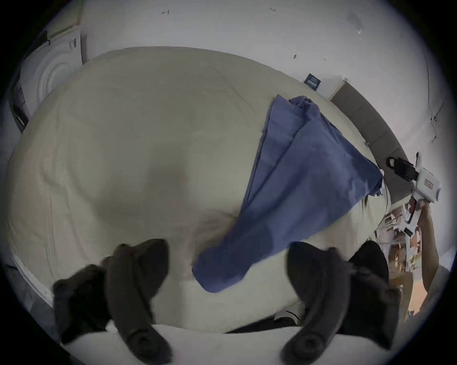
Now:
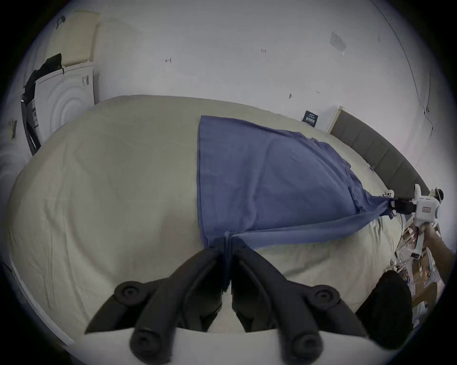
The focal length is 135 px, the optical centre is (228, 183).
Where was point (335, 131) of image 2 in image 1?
[336, 99]
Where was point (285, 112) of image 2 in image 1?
[287, 71]
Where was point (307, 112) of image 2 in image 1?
[310, 75]
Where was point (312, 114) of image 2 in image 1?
[314, 78]
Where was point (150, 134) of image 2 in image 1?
[151, 80]
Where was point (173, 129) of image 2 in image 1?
[175, 75]
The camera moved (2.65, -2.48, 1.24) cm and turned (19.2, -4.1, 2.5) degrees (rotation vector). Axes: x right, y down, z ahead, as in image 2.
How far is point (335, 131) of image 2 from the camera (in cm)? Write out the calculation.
In image 1: (336, 99)
Lens distortion: too large to triangulate
Depth ≈ 99.8 cm
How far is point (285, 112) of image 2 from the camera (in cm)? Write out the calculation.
In image 1: (287, 71)
Lens distortion: too large to triangulate
Depth ≈ 100.8 cm
